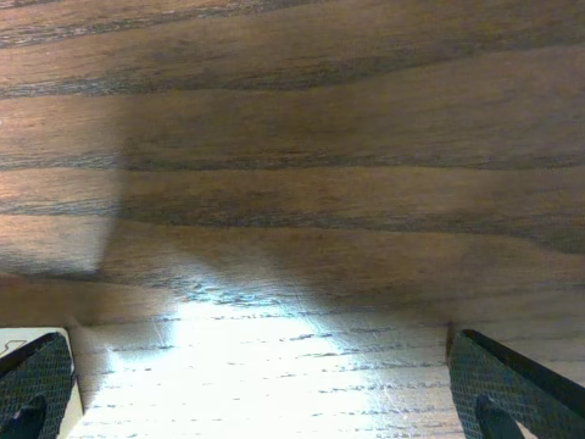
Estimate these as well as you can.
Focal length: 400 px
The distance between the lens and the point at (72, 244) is 10 cm.
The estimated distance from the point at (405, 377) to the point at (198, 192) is 7 cm.
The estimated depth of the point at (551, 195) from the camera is 9 cm.
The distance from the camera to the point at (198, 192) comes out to 10 cm.
